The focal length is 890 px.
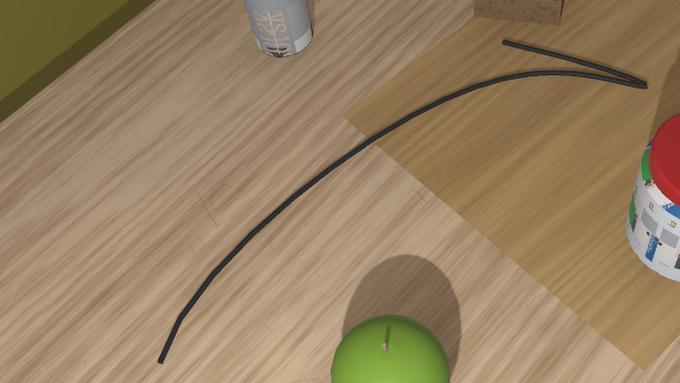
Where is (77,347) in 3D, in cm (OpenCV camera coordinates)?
(-19.6, 11.6, 66.6)

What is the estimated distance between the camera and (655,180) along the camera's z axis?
57.7 centimetres

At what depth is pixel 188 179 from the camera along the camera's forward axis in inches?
29.14

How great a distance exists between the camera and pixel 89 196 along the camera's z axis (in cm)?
74.4

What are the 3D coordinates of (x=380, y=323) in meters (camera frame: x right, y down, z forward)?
(0.026, 0.085, 0.570)

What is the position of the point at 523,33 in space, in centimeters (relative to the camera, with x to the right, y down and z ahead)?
(16.1, -13.8, 78.2)

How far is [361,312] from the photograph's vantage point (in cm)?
65.1

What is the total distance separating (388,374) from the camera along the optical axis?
21.51 inches

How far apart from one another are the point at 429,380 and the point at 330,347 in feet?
0.353

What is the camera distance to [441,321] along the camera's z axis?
0.638m

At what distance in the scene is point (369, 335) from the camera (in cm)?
56.3

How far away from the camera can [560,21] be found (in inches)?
30.76

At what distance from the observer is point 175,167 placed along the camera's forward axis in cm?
74.9
